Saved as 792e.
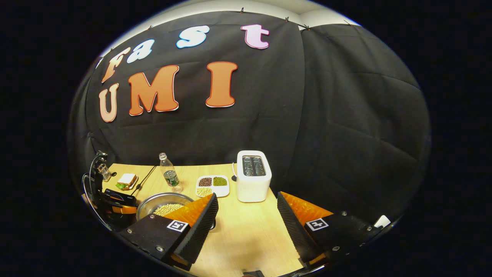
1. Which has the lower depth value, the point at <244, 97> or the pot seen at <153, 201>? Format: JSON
{"estimate": "pot seen at <153, 201>"}
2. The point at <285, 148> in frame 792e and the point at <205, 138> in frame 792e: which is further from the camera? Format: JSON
{"estimate": "point at <285, 148> in frame 792e"}
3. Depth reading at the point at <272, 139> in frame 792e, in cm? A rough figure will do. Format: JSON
{"estimate_cm": 79}
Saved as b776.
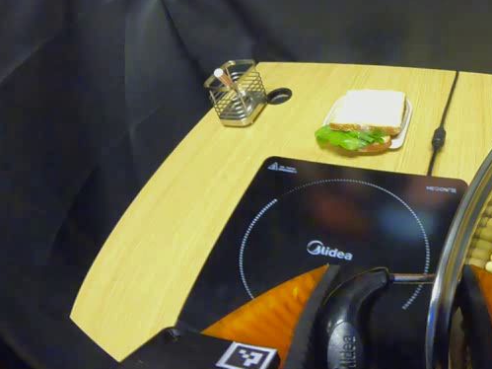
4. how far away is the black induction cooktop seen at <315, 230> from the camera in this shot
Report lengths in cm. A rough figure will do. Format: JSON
{"estimate_cm": 31}
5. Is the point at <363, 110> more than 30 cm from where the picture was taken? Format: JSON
{"estimate": true}
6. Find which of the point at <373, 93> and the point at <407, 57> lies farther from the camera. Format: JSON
{"estimate": "point at <407, 57>"}
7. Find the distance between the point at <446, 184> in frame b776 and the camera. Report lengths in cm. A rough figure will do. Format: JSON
{"estimate_cm": 28}
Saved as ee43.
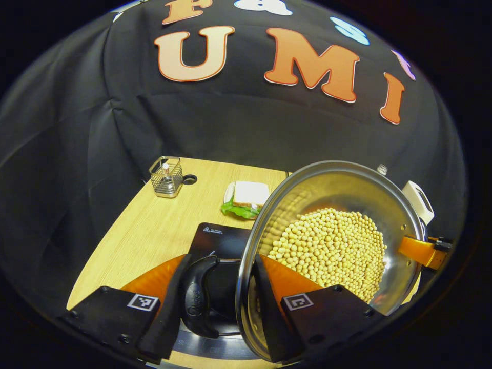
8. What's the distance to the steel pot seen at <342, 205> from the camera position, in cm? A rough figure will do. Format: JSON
{"estimate_cm": 23}
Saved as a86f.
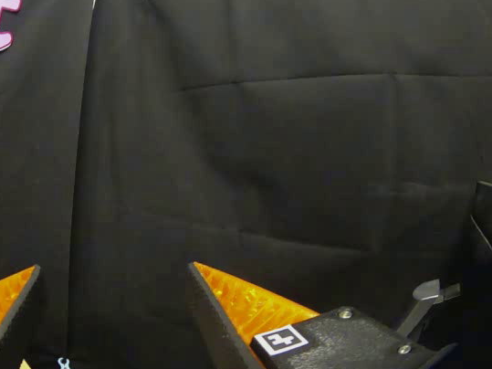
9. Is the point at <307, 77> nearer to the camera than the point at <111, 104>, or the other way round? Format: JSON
{"estimate": "point at <307, 77>"}
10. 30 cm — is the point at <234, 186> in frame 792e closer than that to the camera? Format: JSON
{"estimate": false}
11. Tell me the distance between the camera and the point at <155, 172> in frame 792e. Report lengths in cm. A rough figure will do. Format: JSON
{"estimate_cm": 56}
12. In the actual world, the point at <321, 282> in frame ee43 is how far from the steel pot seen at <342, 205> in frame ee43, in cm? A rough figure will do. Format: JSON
{"estimate_cm": 13}
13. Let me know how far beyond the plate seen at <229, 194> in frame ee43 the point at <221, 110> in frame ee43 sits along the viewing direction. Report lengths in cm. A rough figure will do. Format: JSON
{"estimate_cm": 11}
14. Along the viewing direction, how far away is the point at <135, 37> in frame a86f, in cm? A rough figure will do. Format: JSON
{"estimate_cm": 71}
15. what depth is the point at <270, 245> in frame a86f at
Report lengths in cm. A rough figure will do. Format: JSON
{"estimate_cm": 58}
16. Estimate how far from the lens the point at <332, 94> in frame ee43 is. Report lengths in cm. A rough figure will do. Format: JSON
{"estimate_cm": 44}
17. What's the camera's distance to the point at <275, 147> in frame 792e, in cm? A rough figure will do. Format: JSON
{"estimate_cm": 82}
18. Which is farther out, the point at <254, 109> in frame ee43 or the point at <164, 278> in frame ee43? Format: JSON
{"estimate": "point at <254, 109> in frame ee43"}
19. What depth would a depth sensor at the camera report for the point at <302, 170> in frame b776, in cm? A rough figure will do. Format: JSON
{"estimate_cm": 38}
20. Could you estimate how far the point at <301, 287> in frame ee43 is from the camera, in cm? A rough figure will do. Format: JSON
{"estimate_cm": 8}
